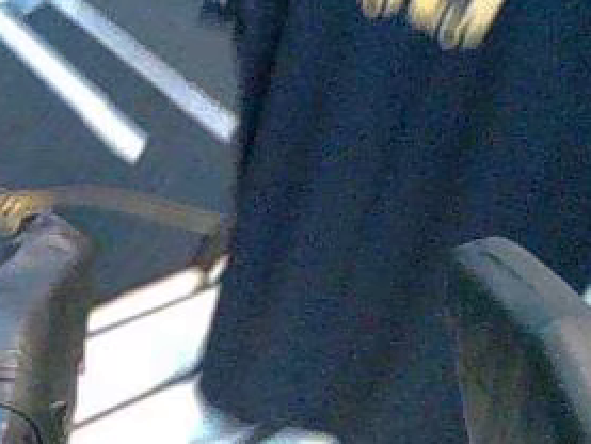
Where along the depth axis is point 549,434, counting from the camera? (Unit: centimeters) 8.0
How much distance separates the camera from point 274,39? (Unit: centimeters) 73.3
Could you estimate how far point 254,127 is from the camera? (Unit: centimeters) 78.1
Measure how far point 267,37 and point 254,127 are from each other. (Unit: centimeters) 8.7
